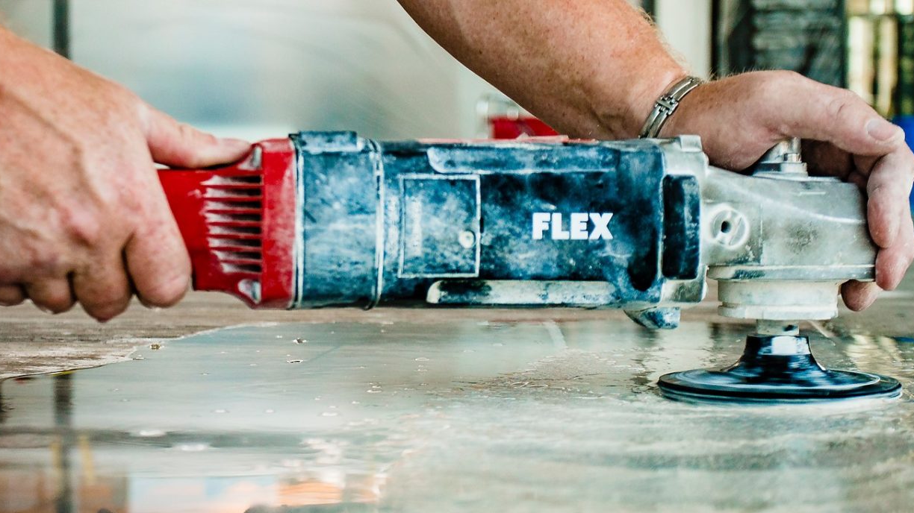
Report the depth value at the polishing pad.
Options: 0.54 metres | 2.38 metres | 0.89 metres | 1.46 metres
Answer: 0.89 metres
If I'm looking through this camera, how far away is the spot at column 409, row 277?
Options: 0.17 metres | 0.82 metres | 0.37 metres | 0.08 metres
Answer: 0.82 metres
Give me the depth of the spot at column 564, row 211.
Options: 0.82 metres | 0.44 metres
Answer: 0.82 metres
